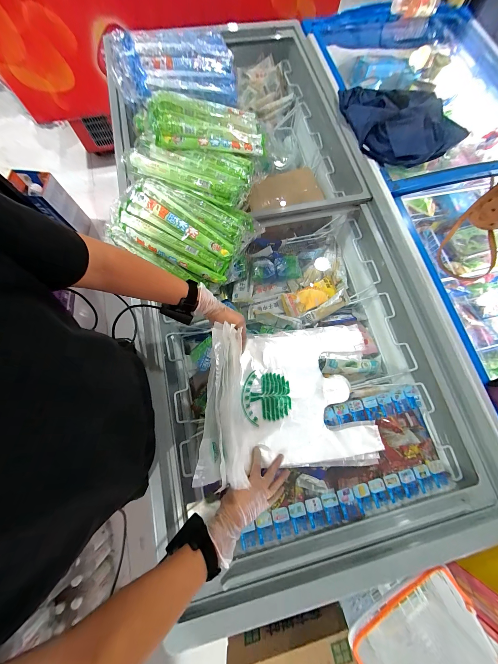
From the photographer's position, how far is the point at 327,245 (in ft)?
2.723

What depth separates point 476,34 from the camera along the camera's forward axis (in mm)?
1089

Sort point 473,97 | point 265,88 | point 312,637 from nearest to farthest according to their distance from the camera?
1. point 312,637
2. point 265,88
3. point 473,97

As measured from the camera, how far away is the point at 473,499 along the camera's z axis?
0.502m

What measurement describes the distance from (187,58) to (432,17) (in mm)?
1246

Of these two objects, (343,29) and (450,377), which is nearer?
(450,377)

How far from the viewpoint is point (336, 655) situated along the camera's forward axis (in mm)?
563

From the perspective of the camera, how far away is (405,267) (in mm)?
693

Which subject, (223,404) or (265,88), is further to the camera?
(265,88)

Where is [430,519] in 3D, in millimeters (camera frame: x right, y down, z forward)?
(391, 405, 485)

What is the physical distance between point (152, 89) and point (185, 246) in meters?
0.459

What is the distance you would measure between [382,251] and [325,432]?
23.05 inches

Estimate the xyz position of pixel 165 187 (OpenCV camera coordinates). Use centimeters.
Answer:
(-20.3, -35.1, 54.4)

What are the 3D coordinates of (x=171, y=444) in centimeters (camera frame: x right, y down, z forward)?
(-17.9, 25.8, 51.6)

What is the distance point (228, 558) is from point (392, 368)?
651 millimetres

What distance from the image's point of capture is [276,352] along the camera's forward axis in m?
0.578

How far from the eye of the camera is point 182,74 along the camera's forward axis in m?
0.620

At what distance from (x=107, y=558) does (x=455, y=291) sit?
1.873 metres

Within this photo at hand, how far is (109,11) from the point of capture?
37.53 inches

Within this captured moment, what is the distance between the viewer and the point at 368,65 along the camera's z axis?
1035 millimetres

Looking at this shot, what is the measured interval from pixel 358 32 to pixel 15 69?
160.0cm

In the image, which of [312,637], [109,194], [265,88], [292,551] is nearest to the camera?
[292,551]
